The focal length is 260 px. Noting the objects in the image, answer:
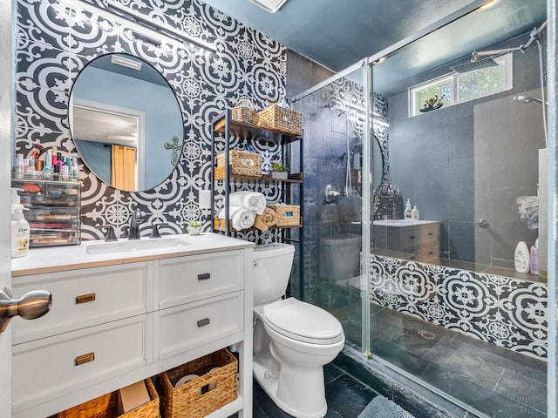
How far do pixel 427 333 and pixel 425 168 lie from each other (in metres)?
1.28

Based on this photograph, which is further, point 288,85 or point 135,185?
point 288,85

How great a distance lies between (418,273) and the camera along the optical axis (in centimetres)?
214

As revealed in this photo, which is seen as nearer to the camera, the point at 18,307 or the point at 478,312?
the point at 18,307

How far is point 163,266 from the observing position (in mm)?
1036

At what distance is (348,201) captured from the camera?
1.97m

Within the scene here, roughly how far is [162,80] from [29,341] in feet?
4.61

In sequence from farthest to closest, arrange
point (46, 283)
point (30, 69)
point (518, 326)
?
point (518, 326)
point (30, 69)
point (46, 283)

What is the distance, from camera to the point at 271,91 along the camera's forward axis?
2.09m

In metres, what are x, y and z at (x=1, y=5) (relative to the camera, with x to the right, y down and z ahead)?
(-0.47, -0.35, 0.44)

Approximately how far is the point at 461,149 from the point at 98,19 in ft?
8.25

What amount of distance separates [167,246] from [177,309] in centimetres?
42

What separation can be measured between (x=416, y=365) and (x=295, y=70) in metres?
2.39

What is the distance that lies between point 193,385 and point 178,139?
132 cm

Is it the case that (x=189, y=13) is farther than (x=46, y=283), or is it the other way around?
(x=189, y=13)

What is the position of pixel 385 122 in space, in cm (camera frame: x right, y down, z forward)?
(82, -67, 198)

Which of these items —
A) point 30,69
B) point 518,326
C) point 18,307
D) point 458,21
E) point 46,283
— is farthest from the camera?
point 518,326

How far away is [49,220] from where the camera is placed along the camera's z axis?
1170 mm

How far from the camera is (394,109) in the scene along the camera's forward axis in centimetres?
204

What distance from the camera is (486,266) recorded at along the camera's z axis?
1894 mm

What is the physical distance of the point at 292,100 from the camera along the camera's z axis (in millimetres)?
2227

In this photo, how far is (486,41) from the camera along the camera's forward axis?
175 centimetres

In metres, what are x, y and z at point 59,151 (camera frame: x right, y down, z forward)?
(-1.08, -0.28, 1.26)
